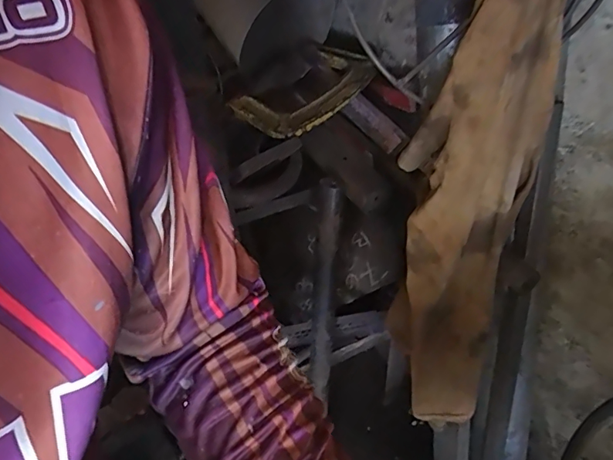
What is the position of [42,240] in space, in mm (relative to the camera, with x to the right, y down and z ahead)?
(-101, 4, 186)

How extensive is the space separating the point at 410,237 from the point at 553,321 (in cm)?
35.3

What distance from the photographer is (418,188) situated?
651mm

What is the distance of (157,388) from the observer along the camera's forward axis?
12.59 inches

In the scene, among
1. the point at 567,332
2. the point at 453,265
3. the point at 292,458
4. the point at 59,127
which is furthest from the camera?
the point at 567,332

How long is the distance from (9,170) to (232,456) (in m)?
0.193

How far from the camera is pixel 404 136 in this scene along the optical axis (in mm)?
724

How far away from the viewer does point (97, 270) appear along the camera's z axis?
20.5cm

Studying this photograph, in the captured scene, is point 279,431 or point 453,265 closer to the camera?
point 279,431

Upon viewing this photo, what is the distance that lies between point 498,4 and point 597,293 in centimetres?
44.0

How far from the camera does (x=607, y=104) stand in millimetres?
554

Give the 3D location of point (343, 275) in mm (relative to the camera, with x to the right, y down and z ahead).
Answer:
(73, 89, 941)

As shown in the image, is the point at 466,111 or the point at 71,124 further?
the point at 466,111

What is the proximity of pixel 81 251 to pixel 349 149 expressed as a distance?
586 mm

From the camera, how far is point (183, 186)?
0.840 feet

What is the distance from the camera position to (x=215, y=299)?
297 millimetres

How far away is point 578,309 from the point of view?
2.261 ft

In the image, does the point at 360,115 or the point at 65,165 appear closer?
the point at 65,165

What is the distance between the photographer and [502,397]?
717 millimetres

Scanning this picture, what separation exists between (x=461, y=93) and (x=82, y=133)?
356 millimetres

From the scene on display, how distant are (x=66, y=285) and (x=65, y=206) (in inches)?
1.30

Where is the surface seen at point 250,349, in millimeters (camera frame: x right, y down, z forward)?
(-35, 74, 300)

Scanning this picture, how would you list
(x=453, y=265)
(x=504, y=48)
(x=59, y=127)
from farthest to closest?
(x=453, y=265) → (x=504, y=48) → (x=59, y=127)
